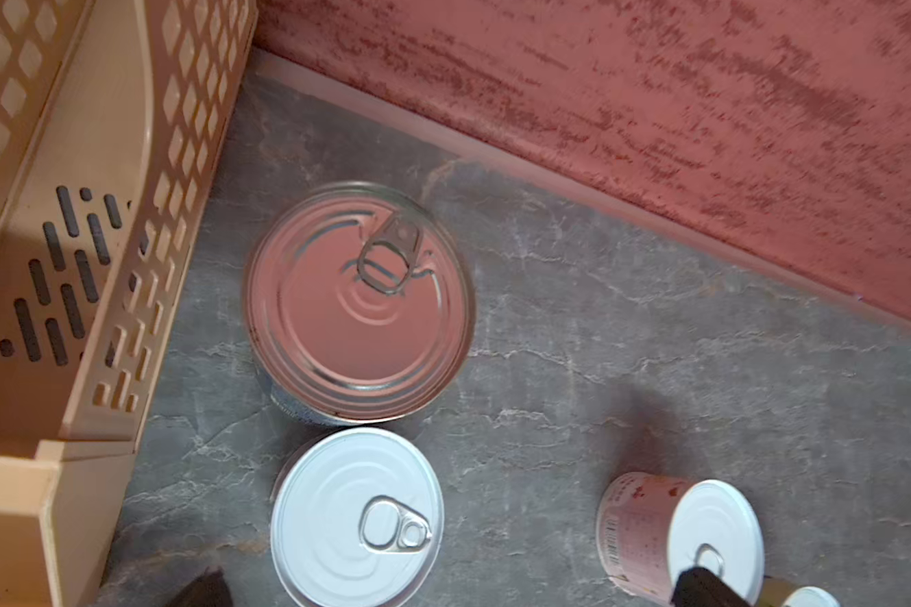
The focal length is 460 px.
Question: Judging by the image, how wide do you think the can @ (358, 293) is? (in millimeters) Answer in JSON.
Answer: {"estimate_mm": 85}

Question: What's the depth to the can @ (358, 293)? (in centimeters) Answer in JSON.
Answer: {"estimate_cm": 17.5}

